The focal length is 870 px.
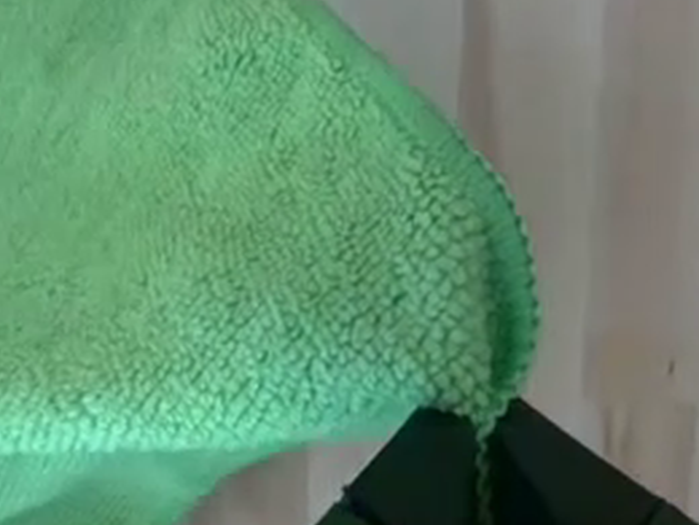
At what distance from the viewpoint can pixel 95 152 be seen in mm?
212

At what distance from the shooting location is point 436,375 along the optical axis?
103 millimetres

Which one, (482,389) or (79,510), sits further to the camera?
(79,510)

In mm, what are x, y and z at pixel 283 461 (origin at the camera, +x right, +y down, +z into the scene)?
(-20, 62, 270)

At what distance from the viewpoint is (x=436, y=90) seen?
0.262 meters

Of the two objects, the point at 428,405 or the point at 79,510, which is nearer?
the point at 428,405

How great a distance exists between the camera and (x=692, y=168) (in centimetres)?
27.9

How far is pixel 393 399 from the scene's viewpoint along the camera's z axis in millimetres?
108

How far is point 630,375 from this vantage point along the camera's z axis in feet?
0.934

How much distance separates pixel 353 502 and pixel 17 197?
169 millimetres

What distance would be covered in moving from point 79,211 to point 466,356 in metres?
0.134

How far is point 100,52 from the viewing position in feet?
0.721

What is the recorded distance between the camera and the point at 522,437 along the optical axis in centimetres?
8.9

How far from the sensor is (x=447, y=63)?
261 mm

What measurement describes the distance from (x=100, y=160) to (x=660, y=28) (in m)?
0.175

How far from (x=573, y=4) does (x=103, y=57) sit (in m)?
0.141

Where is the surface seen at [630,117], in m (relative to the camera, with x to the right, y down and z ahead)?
(0.090, -0.046, 0.273)

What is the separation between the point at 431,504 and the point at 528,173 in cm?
20.8

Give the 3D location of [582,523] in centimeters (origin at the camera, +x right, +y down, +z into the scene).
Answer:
(1.9, 2.1, 7.0)

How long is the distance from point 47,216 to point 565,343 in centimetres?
16.2
